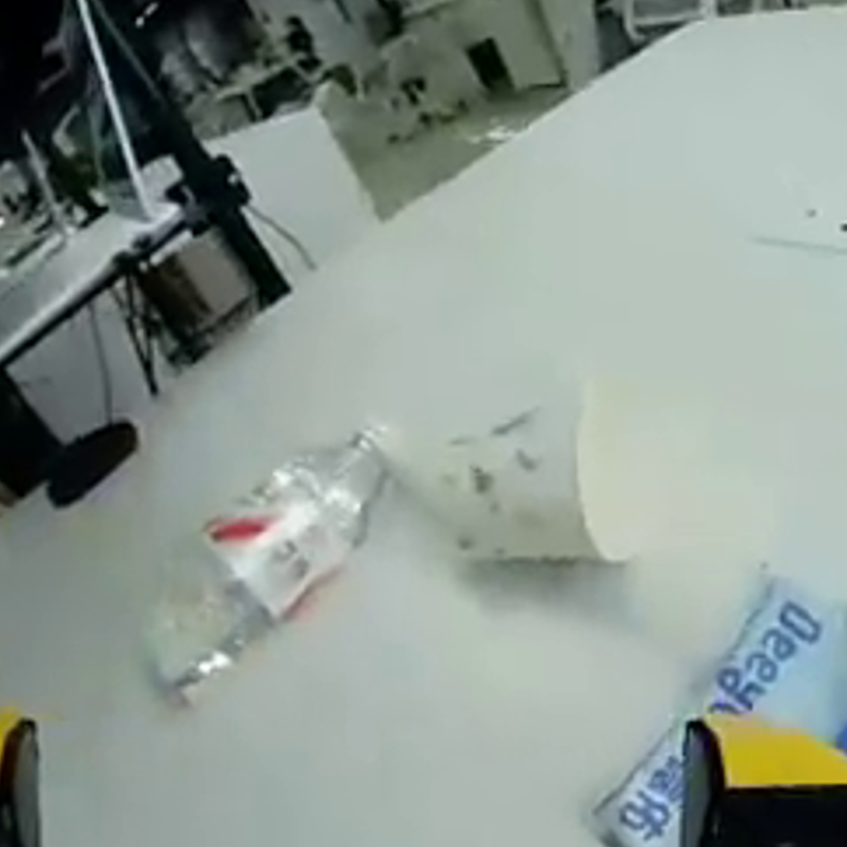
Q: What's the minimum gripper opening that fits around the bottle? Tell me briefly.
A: Close to 57 mm.
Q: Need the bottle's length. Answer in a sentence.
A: I'd guess 153 mm.
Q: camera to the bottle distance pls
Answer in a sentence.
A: That's 338 mm.
